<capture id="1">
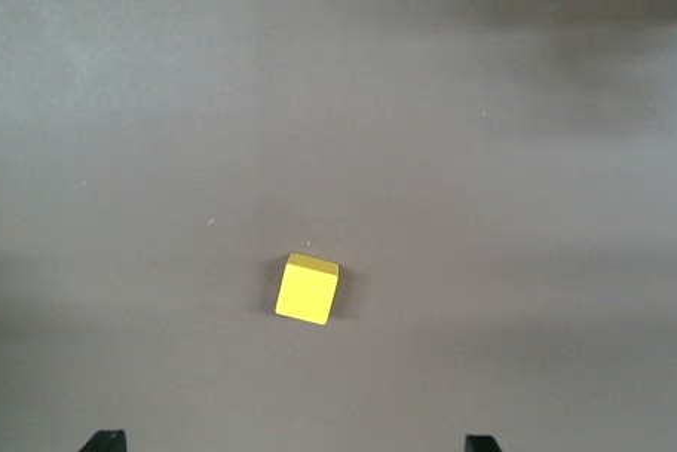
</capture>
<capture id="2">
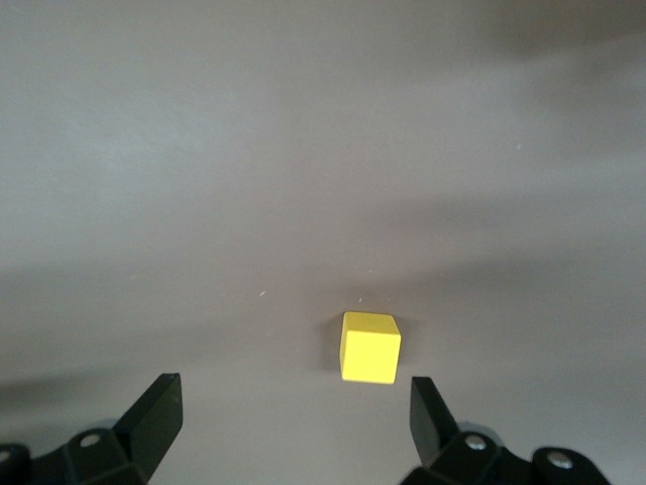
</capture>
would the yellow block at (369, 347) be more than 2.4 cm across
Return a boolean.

true

